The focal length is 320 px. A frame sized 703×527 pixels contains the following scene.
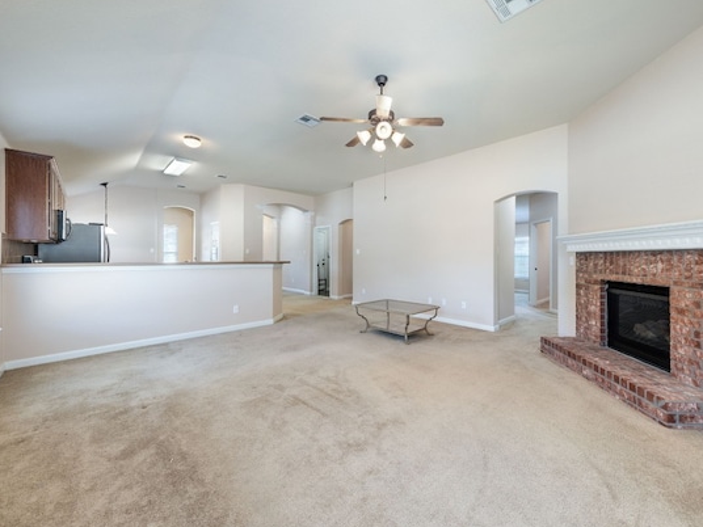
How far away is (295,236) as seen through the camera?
391 inches

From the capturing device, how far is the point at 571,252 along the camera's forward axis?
3979mm

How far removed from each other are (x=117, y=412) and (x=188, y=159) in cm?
442

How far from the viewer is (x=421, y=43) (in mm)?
2485

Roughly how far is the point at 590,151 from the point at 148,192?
9.36m

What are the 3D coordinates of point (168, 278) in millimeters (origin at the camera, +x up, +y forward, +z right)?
(-200, 4569, -2502)

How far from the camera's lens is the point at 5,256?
12.1ft

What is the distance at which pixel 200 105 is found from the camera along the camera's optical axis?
3.58 m

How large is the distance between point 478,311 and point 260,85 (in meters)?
4.33

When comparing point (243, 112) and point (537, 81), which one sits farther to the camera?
point (243, 112)

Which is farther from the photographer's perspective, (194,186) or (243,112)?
(194,186)

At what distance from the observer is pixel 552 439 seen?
2041 mm

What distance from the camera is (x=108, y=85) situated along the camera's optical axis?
109 inches

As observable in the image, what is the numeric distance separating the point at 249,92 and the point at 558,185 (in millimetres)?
3937

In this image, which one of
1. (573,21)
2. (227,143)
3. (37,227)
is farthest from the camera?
(227,143)

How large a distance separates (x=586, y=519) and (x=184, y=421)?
8.12 ft

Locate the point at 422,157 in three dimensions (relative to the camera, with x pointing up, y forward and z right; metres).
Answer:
(1.85, 5.51, 1.27)

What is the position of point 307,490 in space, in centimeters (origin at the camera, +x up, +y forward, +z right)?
(-116, 168, -22)

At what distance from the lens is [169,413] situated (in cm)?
254

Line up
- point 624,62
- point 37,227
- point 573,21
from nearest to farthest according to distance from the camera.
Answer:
point 573,21 < point 624,62 < point 37,227

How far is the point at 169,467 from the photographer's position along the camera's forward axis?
1.90 meters

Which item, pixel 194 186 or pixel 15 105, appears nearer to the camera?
pixel 15 105

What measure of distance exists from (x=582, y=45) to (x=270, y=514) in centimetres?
385
